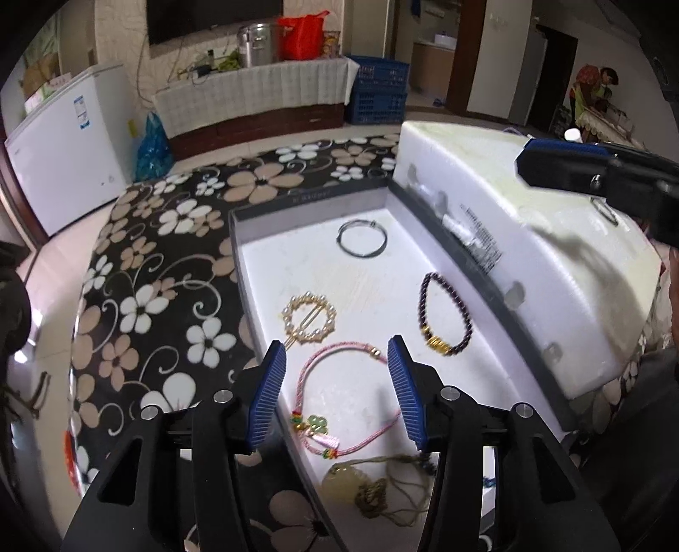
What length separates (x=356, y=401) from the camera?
0.526 ft

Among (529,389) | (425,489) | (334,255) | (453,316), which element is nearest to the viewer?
(425,489)

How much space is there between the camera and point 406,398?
8.6cm

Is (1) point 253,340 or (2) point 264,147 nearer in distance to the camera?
(1) point 253,340

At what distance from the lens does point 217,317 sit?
7.81 inches

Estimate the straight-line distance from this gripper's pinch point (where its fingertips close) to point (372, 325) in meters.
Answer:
0.070

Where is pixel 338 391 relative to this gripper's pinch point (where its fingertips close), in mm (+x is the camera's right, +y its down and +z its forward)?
(-1, 39, 34)

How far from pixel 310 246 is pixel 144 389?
197 mm

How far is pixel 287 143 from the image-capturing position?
136.2 centimetres

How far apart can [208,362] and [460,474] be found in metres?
0.183

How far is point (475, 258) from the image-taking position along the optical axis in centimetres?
19.2

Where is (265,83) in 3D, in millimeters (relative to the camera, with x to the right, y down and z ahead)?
(-418, -1114, 1122)

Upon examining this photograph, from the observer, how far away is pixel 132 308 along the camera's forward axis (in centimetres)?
19.5

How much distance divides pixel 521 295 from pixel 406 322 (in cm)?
9.2

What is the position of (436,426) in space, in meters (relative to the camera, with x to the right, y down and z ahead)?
(0.028, 0.043, 0.065)

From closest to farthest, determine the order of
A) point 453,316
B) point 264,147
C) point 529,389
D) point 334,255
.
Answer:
point 529,389
point 453,316
point 334,255
point 264,147

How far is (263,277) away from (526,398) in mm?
243

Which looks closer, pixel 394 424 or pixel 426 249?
pixel 394 424

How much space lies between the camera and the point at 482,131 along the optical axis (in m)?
0.250

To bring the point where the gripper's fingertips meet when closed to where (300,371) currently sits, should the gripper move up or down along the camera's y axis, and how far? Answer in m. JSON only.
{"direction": "down", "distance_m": 0.028}

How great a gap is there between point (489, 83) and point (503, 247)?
3011mm

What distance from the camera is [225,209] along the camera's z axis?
284 mm

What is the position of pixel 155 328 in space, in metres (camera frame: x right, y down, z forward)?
(-0.162, 0.041, 0.187)

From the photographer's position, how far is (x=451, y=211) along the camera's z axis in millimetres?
209

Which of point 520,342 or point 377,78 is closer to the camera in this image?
point 520,342

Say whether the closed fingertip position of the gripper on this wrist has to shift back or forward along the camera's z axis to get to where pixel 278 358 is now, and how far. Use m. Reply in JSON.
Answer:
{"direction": "back", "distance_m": 0.026}

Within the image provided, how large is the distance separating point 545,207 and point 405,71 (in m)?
1.856
